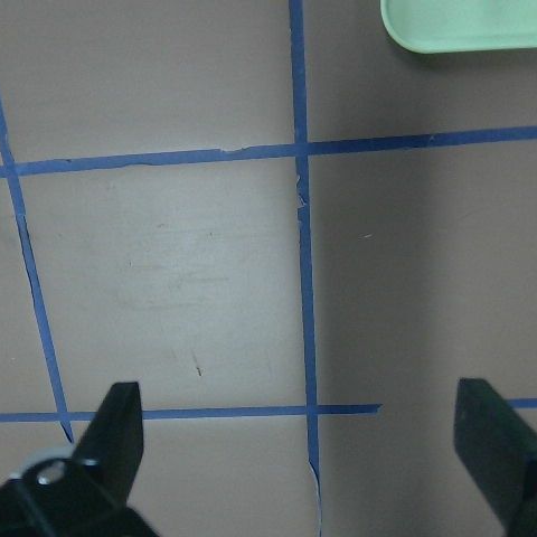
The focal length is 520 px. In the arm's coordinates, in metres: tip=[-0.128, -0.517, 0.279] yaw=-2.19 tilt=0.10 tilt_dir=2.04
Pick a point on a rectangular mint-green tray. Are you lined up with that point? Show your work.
Rectangular mint-green tray: pixel (425, 27)
Going straight down, the gripper lands at: (297, 213)
Gap right in the picture ≈ 0.093 m
Gap up in the picture ≈ 0.136 m
Picture right, in the arm's axes = (cos(yaw), sin(yaw)) = (cos(-2.19), sin(-2.19)) = (-0.580, -0.814)
Picture up, in the arm's axes = (-sin(yaw), cos(yaw)) = (0.814, -0.580)
Move = gap right × picture right + gap up × picture up = 0.093 × (-0.580, -0.814) + 0.136 × (0.814, -0.580) = (0.057, -0.155) m
Target = tip + move = (-0.128, -0.517) + (0.057, -0.155) = (-0.071, -0.672) m
Length of the move = √(0.057² + (-0.155)²) = 0.165 m
Lined up (within 0.02 m)? 0.165 ≥ 0.02, so no
